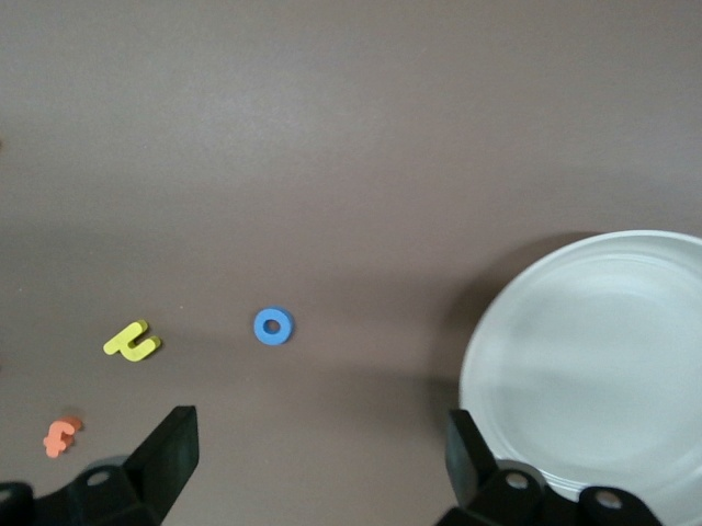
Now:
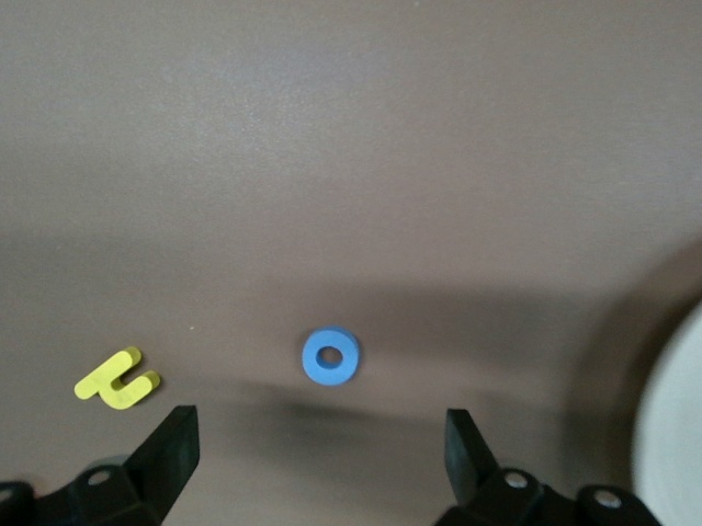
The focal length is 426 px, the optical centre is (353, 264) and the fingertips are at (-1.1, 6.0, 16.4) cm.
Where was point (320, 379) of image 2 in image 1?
[265, 341]
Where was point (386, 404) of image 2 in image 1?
[309, 359]
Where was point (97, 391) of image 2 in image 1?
[118, 349]
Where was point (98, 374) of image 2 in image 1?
[119, 337]
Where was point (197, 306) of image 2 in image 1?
[185, 292]
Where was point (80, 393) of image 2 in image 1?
[107, 351]
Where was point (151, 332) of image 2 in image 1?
[154, 309]
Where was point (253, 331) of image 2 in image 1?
[222, 309]
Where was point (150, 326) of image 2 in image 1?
[153, 304]
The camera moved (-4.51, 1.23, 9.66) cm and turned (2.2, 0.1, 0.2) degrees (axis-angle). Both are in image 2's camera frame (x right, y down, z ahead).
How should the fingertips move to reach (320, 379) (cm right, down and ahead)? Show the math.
In image 1: (265, 341)
Lens distortion: small
Corrected for the turn = (265, 341) rotated by (-2.2, -0.1, -0.2) degrees = (264, 358)
Shift in x = 264 − 320 = -56 px
Pixels from centre = 264 − 353 = -89 px
Depth = (focal length × move right − pixels from centre × move ahead) / shift = (426 × (-4.51) − (-89) × 9.66) / (-56) = (-1921.26 − (-859.74)) / (-56) = -1061.52 / (-56) = 19.0 cm
Right of the camera = (x − centre x) × depth / focal length = (320 − 353) × 19.0 / 426 = -1.5 cm
Down from the camera = (y − centre y) × depth / focal length = (379 − 264) × 19.0 / 426 = 5.1 cm
Offset = (right, down, depth) − fingertips = (-1.5, 5.1, 19.0) − (-1.1, 6.0, 16.4) = (-0.4, -0.9, 2.6) cm
Between the fingers? no
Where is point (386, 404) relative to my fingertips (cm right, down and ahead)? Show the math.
In image 1: (309, 359)
Lens distortion: small
Corrected for the turn = (309, 359) rotated by (-2.2, -0.1, -0.2) degrees = (308, 377)
Shift in x = 308 − 386 = -78 px
Pixels from centre = 308 − 353 = -45 px
Depth = (focal length × move right − pixels from centre × move ahead) / shift = (426 × (-4.51) − (-45) × 9.66) / (-78) = (-1921.26 − (-434.7)) / (-78) = -1486.56 / (-78) = 19.1 cm
Right of the camera = (x − centre x) × depth / focal length = (386 − 353) × 19.1 / 426 = 1.5 cm
Down from the camera = (y − centre y) × depth / focal length = (404 − 264) × 19.1 / 426 = 6.3 cm
Offset = (right, down, depth) − fingertips = (1.5, 6.3, 19.1) − (-1.1, 6.0, 16.4) = (2.6, 0.3, 2.7) cm
Between the fingers? no
